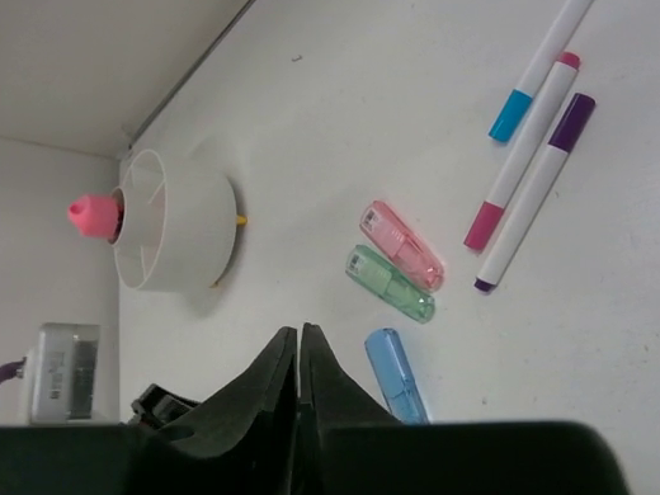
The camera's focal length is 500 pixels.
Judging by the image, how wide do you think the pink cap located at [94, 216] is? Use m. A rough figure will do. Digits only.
0.05
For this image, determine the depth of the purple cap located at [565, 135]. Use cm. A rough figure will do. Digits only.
28
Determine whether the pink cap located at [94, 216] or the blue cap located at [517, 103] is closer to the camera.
blue cap
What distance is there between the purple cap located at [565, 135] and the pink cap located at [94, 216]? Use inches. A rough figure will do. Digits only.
16
